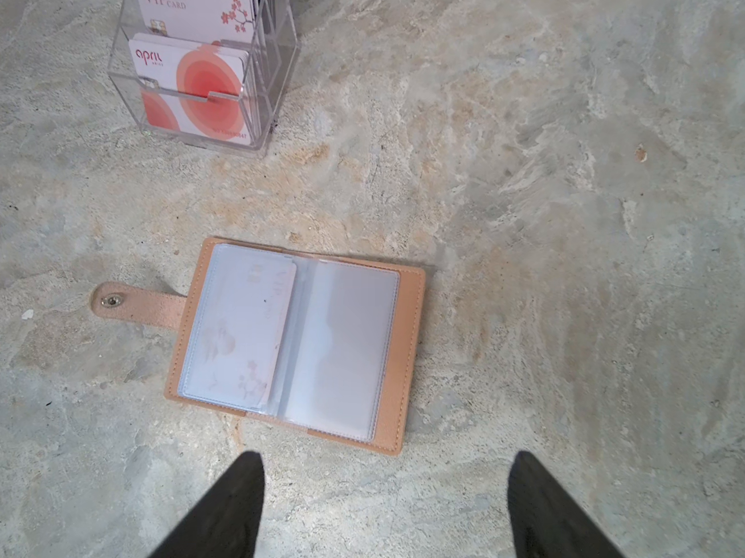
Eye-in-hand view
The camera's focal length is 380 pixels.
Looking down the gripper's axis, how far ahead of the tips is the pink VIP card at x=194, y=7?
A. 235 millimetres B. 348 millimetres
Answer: A
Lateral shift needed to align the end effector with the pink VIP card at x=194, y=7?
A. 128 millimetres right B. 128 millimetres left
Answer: B
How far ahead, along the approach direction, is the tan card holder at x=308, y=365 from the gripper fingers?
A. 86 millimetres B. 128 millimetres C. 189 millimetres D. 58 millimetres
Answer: B
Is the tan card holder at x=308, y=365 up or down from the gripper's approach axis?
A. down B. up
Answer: A
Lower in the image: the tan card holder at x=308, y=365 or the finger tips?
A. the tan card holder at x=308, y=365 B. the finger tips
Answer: B
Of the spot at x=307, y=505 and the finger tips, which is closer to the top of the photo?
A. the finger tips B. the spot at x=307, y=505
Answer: A
